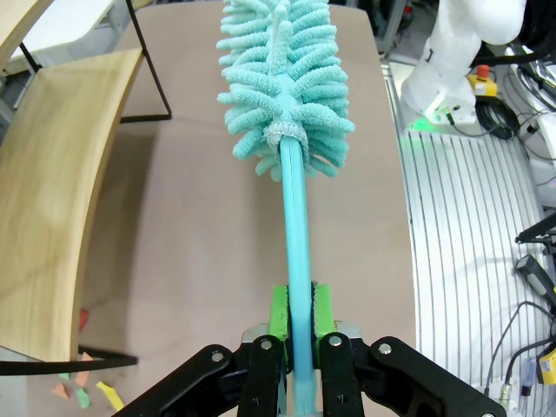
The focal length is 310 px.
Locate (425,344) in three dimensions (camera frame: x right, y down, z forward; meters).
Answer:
(0.268, 0.233, 0.527)

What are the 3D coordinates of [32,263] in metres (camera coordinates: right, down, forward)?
(-0.264, 0.044, 0.253)

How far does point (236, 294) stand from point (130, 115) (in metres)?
0.380

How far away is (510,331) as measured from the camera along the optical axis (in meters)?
0.528

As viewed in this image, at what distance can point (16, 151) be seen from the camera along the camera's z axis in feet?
0.978

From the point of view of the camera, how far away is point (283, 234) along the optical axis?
1.462 ft

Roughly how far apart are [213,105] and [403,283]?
432mm

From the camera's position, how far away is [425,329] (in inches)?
21.13

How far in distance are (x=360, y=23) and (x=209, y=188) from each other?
0.552m

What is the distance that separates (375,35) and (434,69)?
1522 mm

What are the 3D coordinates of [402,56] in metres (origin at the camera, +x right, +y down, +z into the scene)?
(0.843, -1.174, 1.921)

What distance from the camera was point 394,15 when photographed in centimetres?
155.2

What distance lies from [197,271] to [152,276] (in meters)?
0.067

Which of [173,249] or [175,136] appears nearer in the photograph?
[173,249]

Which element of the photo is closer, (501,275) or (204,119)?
(204,119)

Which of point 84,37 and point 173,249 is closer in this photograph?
point 173,249

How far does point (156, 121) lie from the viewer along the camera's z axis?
510mm

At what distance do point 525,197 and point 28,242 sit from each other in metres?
0.999

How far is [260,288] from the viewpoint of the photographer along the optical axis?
1.371ft

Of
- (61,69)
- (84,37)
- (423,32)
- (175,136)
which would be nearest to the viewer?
(61,69)

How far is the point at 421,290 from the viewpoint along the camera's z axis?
0.564 meters

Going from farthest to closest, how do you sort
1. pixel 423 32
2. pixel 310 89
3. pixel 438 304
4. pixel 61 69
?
pixel 423 32 > pixel 438 304 > pixel 61 69 > pixel 310 89

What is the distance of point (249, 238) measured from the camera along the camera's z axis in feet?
1.450
